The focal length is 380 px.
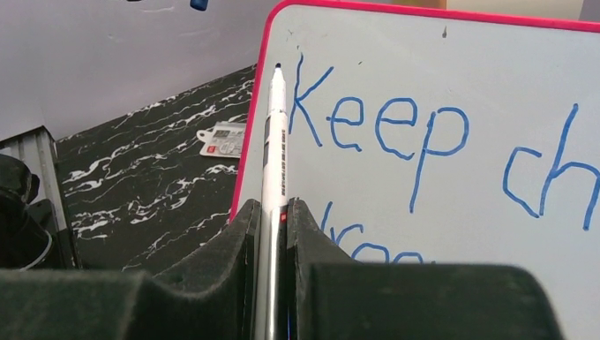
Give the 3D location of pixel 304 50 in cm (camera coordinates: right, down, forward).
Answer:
(0.4, -9.5, 30.3)

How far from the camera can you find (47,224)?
509 mm

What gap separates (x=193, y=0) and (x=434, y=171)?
0.651 ft

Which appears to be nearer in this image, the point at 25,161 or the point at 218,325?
the point at 218,325

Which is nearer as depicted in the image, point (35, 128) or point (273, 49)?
point (273, 49)

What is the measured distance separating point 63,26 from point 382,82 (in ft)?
1.90

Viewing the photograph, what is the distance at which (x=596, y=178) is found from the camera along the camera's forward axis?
9.17 inches

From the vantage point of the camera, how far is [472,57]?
255 mm

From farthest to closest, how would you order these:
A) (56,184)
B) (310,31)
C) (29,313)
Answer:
(56,184) → (310,31) → (29,313)

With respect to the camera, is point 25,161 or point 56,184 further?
point 25,161

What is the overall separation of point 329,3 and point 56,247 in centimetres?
43.4

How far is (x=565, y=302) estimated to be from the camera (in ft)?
0.80

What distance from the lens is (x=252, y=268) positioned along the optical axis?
4.22 inches

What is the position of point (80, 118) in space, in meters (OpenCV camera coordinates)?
(-0.409, -0.095, 0.703)

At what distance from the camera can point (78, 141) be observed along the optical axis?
2.116 ft

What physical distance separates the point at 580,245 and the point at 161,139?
56.7 centimetres

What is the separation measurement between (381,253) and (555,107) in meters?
0.15

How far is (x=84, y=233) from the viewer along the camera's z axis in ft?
1.61

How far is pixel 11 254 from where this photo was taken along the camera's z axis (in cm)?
41.6

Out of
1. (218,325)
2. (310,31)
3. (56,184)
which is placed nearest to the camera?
(218,325)

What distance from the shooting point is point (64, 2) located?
0.59 meters

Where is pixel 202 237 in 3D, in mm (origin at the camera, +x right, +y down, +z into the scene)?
(-120, 82, 470)

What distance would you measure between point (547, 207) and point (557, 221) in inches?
0.40
